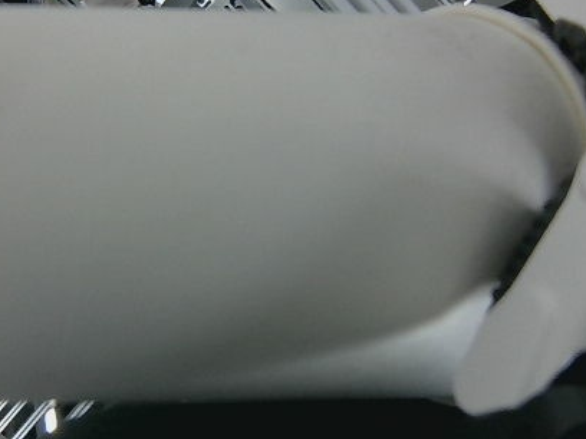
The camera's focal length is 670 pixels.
[request] Work out how far the point at (x=213, y=320) is from the camera's viewpoint.
[A] 4.3 cm
[B] 9.3 cm
[reply] B
[request] Work out how far the point at (x=119, y=83) is from the camera's viewpoint.
[A] 8.9 cm
[B] 5.7 cm
[reply] A
[request] Work out how far the point at (x=283, y=215) is from the camera's viewpoint.
[A] 9.1 cm
[B] 26.4 cm
[C] 15.5 cm
[D] 5.4 cm
[reply] A
[request] Work out how far the point at (x=418, y=244) is from the camera's viewpoint.
[A] 17.7 cm
[B] 9.7 cm
[reply] B
[request] Work out how far the point at (x=121, y=58) is from the camera's viewpoint.
[A] 9.1 cm
[B] 4.7 cm
[reply] A
[request] Work out how far the point at (x=273, y=294) is from the camera's viewpoint.
[A] 9.4 cm
[B] 24.2 cm
[C] 15.0 cm
[reply] A
